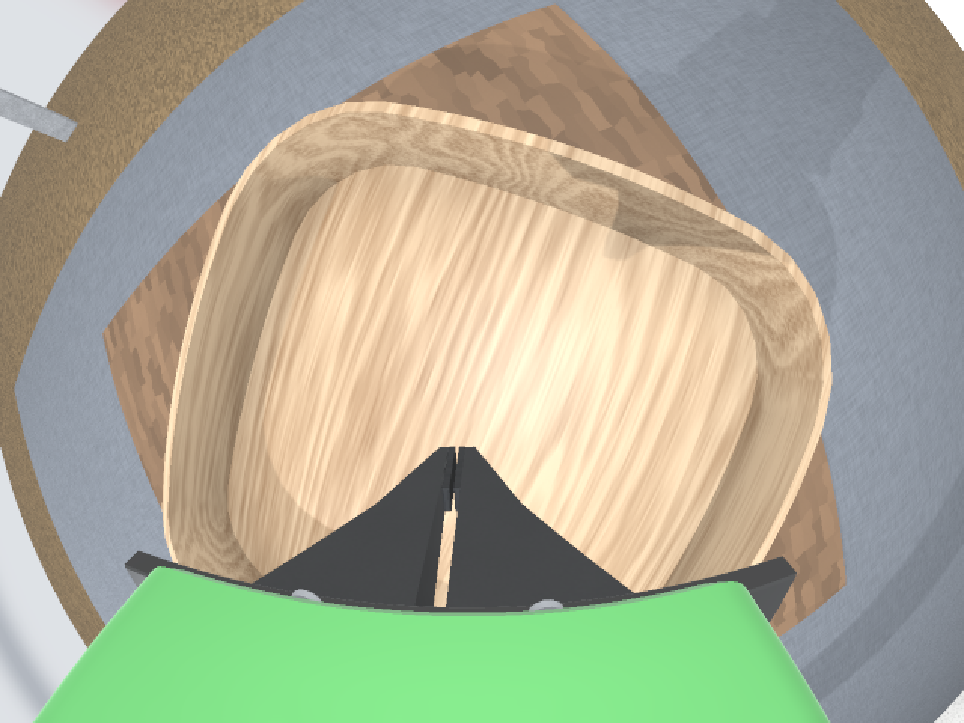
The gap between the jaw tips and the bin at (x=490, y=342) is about 3 inches.
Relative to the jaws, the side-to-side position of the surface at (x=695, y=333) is 4 inches to the right.
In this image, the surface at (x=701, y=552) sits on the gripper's right.
